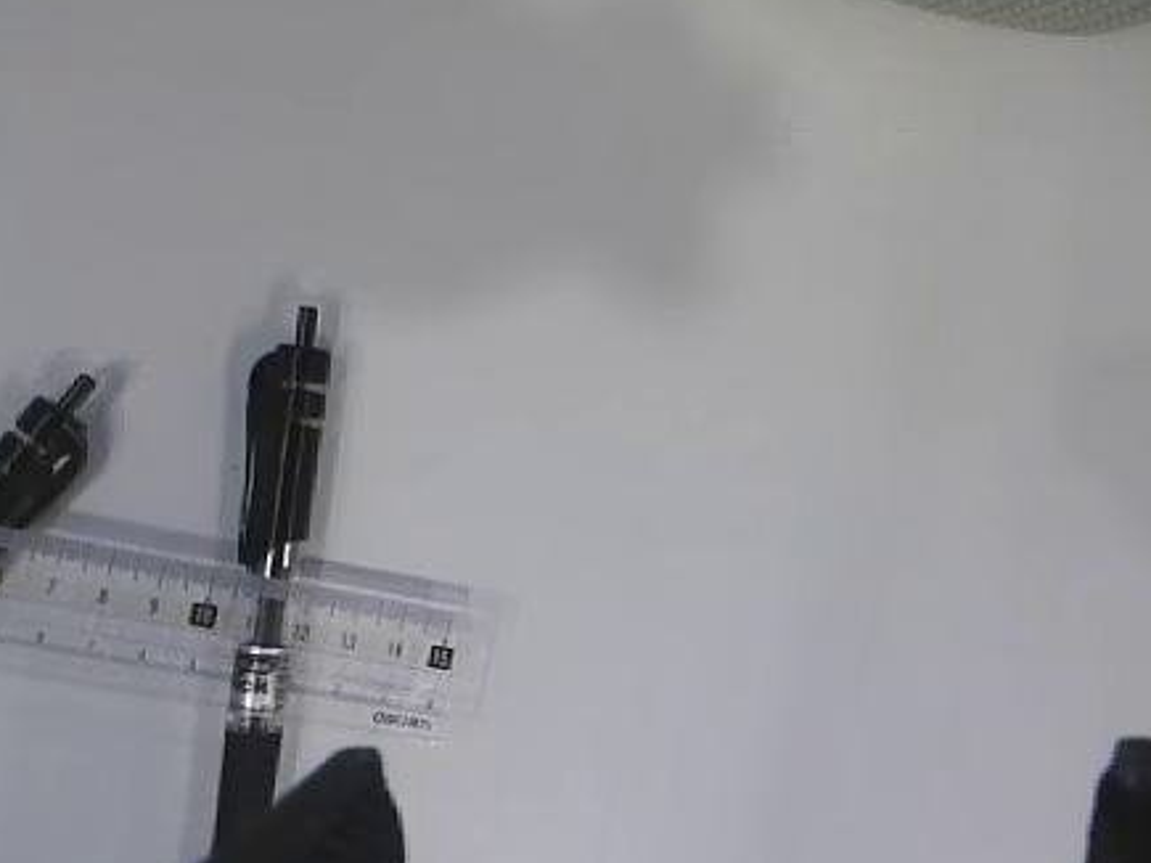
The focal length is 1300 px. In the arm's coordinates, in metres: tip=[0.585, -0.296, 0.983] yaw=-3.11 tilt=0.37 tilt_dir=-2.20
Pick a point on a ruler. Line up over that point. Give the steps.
Ruler: at (197, 623)
Going straight down, the gripper lands at: (537, 509)
Error right in the picture ~ -0.074 m
Error up in the picture ~ -0.021 m
Picture right, in the arm's axes = (cos(yaw), sin(yaw)) = (cos(-3.11), sin(-3.11)) = (-1.000, -0.032)
Picture up, in the arm's axes = (-sin(yaw), cos(yaw)) = (0.032, -1.000)
Move = error right * picture right + error up * picture up = -0.074 * (-1.000, -0.032) + (-0.021) * (0.032, -1.000) = (0.073, 0.023) m
Goal = tip + move = (0.585, -0.296) + (0.073, 0.023) = (0.658, -0.273) m
Distance to move = sqrt(0.073**2 + 0.023**2) = 0.077 m
Lined up before moving (within 0.02 m)? 0.077 >= 0.02, so no
